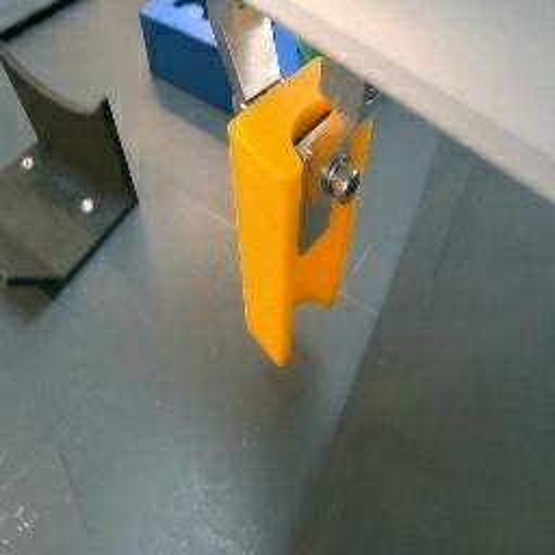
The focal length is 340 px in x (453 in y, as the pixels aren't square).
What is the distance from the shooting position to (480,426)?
140mm

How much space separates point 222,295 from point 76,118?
15.0 centimetres

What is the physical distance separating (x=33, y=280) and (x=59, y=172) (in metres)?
0.105

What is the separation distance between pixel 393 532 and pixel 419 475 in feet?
0.069

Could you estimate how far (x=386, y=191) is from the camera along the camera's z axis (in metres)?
0.301

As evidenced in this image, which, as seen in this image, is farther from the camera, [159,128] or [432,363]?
[159,128]

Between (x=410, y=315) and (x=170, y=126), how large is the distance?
263 mm

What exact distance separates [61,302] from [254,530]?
0.180m

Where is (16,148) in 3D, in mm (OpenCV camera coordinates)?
(-244, -93, 321)

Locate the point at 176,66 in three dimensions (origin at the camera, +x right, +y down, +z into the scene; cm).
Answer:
(-10.0, -16.7, 35.4)

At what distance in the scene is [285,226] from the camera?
0.409 feet

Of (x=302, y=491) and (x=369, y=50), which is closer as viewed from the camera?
(x=369, y=50)

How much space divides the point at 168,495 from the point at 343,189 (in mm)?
160

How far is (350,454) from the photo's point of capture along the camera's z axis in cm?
17.9

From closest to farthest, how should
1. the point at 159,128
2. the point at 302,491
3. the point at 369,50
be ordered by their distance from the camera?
1. the point at 369,50
2. the point at 302,491
3. the point at 159,128

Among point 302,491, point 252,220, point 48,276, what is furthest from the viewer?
point 48,276

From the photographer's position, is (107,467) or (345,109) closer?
(345,109)

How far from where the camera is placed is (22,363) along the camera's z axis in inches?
8.78

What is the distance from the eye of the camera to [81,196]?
0.284m

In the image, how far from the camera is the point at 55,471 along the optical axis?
193mm

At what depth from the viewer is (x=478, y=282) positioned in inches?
7.38

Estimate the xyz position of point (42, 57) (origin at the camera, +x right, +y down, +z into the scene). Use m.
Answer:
(-0.269, -0.194, 0.394)

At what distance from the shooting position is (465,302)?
185mm
